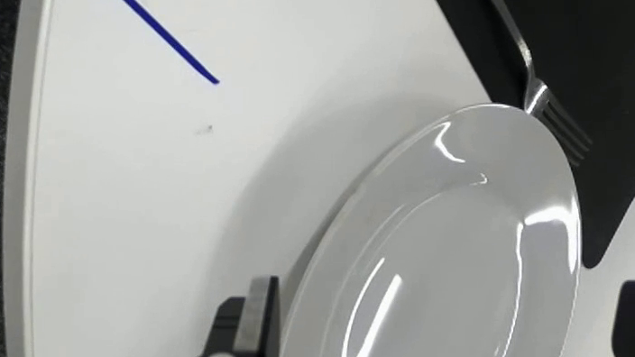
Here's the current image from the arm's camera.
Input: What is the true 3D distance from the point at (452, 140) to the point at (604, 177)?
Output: 19.7 cm
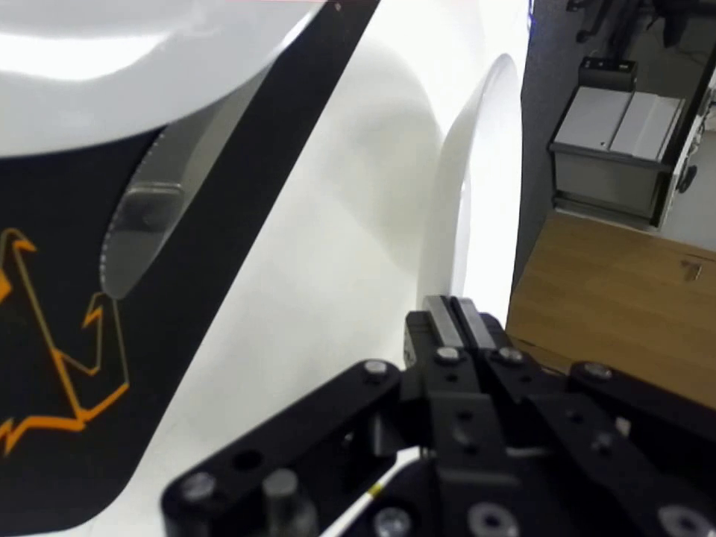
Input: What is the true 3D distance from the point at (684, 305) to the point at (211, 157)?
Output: 372.5 cm
